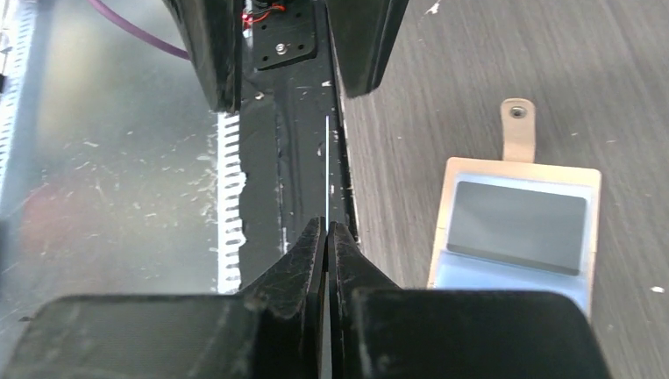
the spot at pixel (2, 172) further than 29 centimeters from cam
yep

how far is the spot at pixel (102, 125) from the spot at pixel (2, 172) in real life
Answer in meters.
0.180 meters

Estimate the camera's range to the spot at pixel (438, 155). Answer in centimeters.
30.8 centimeters

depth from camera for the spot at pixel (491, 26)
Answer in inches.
12.7 inches

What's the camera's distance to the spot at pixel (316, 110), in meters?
0.360 meters

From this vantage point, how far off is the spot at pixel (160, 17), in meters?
0.475 meters

